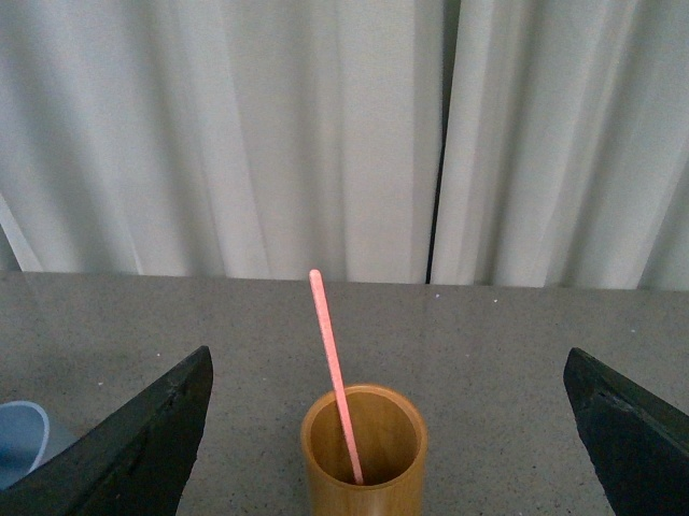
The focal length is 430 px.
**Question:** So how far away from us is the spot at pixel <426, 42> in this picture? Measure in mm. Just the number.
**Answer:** 491

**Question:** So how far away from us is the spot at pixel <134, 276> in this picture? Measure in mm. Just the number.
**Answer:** 685

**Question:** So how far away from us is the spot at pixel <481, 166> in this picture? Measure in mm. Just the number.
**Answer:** 567

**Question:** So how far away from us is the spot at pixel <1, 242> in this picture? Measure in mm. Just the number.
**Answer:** 694

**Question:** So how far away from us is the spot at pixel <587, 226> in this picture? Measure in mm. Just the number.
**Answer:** 642

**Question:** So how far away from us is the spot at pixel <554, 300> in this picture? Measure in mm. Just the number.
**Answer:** 611

